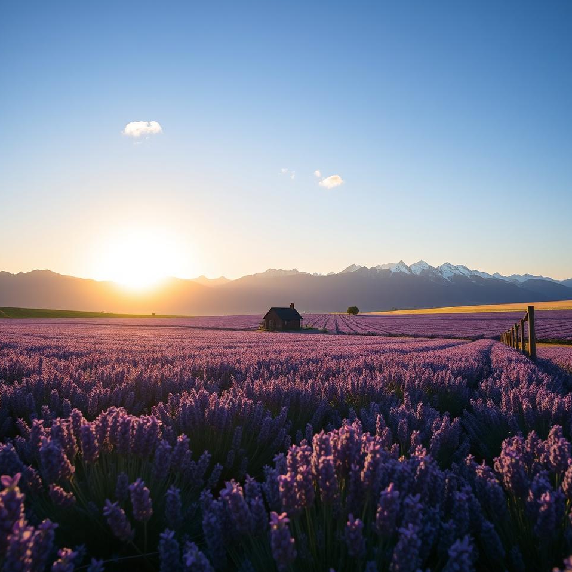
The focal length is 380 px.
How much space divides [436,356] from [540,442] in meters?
6.82

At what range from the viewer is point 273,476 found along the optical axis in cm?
163

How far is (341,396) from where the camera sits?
4.14m

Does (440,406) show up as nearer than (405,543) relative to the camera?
No

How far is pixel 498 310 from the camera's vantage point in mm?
67923

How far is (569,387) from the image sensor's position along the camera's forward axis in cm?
596

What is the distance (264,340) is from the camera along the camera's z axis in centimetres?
1656

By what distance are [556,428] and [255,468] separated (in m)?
1.65

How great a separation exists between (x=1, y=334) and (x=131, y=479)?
63.2 ft

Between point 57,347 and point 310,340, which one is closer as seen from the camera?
point 57,347

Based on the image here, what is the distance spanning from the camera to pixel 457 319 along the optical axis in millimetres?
50481

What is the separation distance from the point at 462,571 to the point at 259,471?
1657 millimetres

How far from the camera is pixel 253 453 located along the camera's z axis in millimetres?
2493

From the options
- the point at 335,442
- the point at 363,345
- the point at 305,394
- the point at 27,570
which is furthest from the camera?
the point at 363,345

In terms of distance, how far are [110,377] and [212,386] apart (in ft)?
5.09

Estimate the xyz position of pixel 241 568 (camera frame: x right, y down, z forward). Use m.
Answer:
(-0.15, 0.92, 1.23)

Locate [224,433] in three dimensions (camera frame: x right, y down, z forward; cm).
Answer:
(-42, 101, 260)

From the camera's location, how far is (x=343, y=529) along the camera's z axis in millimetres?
1313

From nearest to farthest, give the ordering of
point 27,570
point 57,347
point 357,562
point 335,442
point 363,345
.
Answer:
point 27,570, point 357,562, point 335,442, point 57,347, point 363,345

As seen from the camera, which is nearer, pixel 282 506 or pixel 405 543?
pixel 405 543

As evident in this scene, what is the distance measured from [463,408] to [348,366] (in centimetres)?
214

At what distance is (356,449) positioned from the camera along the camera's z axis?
1.42 meters

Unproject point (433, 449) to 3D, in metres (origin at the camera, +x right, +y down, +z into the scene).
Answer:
(0.84, 0.94, 2.18)
